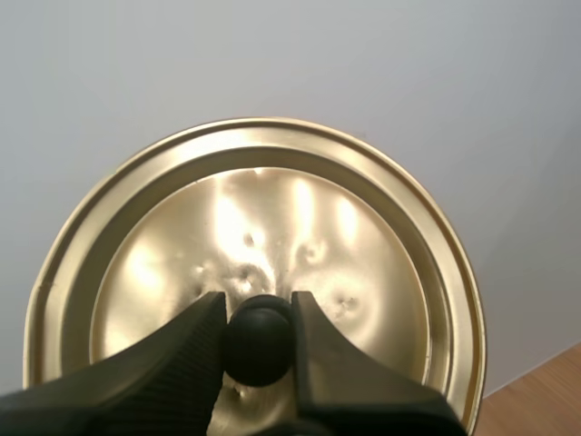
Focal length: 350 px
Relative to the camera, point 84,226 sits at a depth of 13.5cm.
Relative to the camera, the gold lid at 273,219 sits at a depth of 14.8cm.
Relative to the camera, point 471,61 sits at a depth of 36.6cm.
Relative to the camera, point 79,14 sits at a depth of 27.6cm.
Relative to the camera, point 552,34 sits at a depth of 37.5cm.
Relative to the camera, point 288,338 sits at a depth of 11.2cm.
